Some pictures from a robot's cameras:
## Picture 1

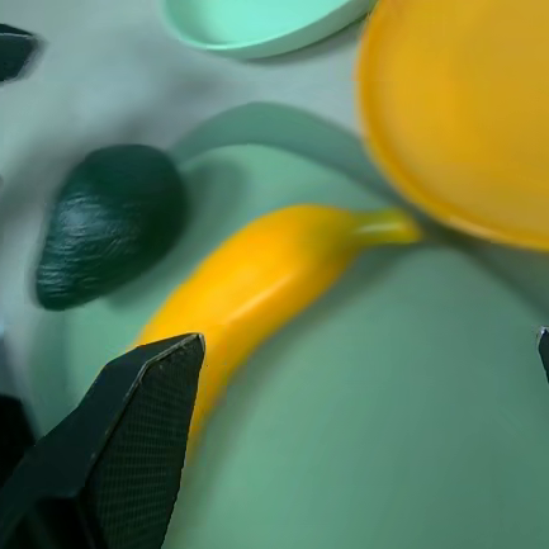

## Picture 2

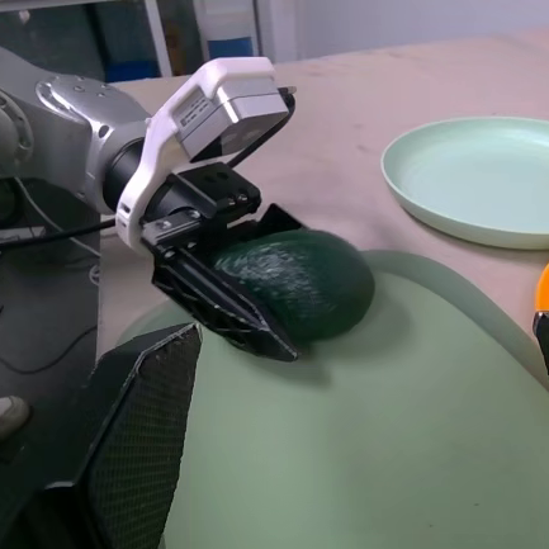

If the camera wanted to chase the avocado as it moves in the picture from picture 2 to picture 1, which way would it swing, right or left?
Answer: left
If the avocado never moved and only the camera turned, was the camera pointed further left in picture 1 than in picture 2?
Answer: no
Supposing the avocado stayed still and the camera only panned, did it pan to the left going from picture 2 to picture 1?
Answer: no
